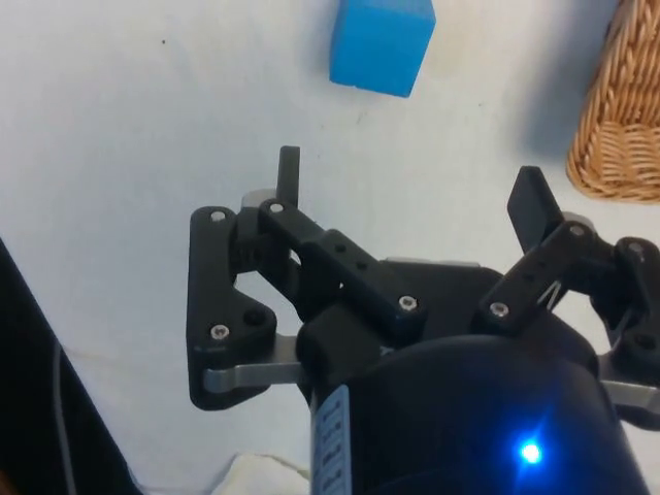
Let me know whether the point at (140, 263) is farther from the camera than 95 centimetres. no
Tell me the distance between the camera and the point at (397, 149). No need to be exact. about 46 centimetres
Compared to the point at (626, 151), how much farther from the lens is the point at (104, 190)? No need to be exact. about 7 centimetres
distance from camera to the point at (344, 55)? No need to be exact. about 36 centimetres
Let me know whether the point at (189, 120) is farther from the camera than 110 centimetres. no
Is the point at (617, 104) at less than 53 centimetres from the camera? yes
